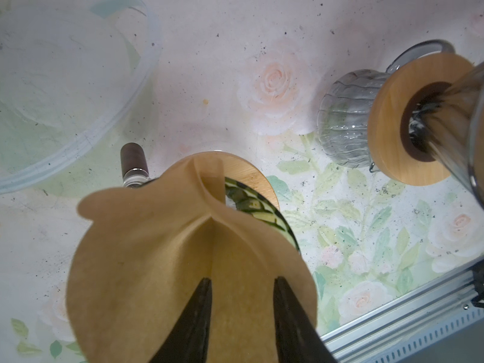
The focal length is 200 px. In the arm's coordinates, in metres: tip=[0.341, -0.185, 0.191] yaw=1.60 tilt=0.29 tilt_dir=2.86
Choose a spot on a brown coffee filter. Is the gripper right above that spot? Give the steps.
Brown coffee filter: pixel (425, 76)
Going straight down, the gripper lands at: (228, 189)
Offset right in the picture ≈ 0.151 m
Offset up in the picture ≈ 0.109 m
Picture right, in the arm's axes = (cos(yaw), sin(yaw)) = (cos(1.60), sin(1.60)) = (-0.029, 1.000)
Picture up, in the arm's axes = (-sin(yaw), cos(yaw)) = (-1.000, -0.029)
Move = offset right · picture right + offset up · picture up = 0.151 · (-0.029, 1.000) + 0.109 · (-1.000, -0.029) = (-0.113, 0.148) m
Target = tip + move = (0.341, -0.185) + (-0.113, 0.148) = (0.228, -0.037) m
Distance to move = √((-0.113)² + 0.148²) = 0.186 m
Lined up (within 0.02 m)? 0.186 ≥ 0.02, so no
